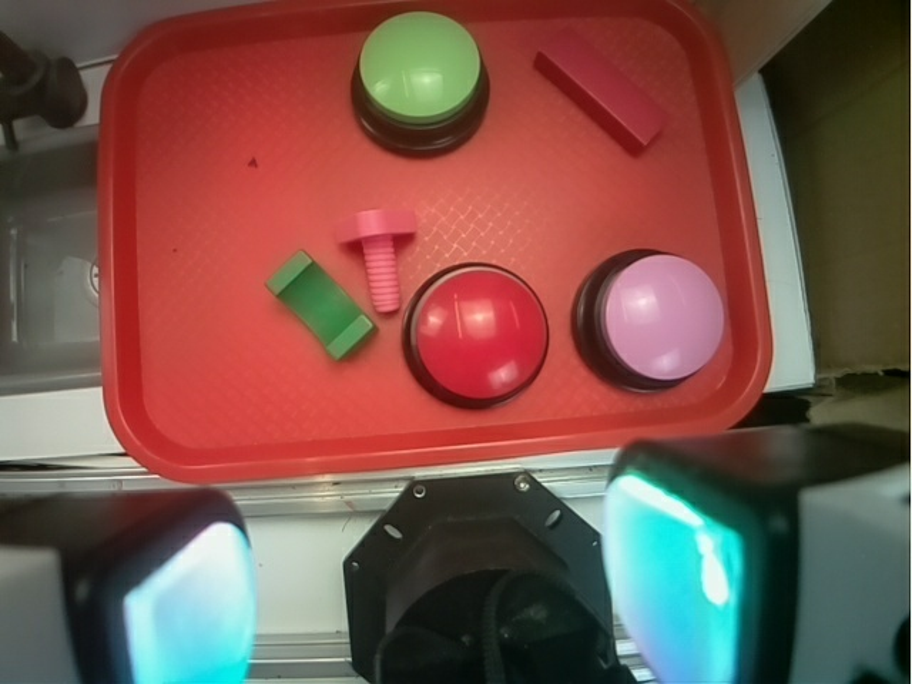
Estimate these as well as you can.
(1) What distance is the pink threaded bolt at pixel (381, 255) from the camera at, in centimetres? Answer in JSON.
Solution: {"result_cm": 27.8}
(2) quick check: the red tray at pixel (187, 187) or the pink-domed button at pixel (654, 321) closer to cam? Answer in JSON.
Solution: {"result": "pink-domed button"}
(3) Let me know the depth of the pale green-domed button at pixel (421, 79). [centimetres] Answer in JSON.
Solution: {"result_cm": 27.2}
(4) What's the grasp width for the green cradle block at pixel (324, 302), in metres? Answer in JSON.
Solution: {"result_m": 0.032}
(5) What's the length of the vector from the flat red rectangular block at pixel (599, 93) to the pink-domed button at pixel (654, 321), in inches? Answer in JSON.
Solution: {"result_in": 6.1}
